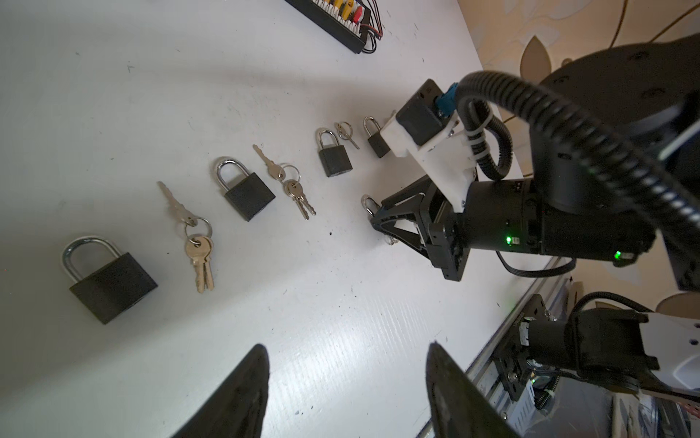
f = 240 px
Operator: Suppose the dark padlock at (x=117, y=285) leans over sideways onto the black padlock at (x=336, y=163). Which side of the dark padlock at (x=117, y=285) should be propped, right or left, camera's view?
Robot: Right
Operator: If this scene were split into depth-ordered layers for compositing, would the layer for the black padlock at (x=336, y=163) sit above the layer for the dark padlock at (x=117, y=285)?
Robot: No
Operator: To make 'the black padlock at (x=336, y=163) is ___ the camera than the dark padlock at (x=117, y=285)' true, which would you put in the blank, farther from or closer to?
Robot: Farther from
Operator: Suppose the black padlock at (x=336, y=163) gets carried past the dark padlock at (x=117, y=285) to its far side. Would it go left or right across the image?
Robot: Left
